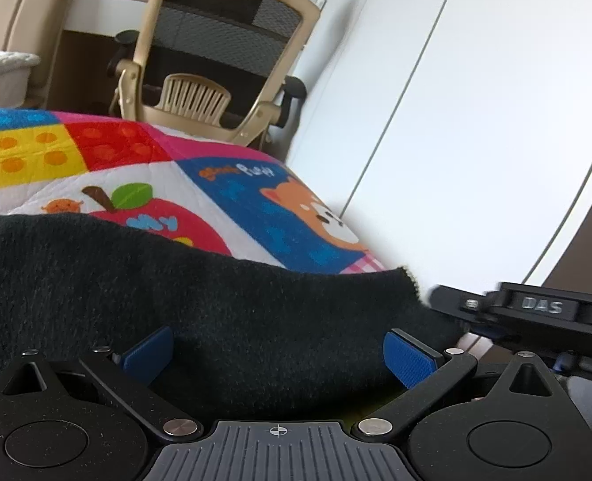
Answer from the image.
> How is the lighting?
The scene is lit brightly enough to see clearly, with soft, even light.
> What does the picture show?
A gripper with blue pads faces a dark fabric item lying on a colourful patterned quilt, with a beige plastic chair and white panels behind.
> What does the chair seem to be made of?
It seems to be made of moulded plastic.
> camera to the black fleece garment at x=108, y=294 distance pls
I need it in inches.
5.8
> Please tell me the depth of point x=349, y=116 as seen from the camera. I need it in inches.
27.6
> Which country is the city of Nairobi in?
Nairobi is in Kenya.
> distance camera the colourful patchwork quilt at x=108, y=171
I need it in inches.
10.3
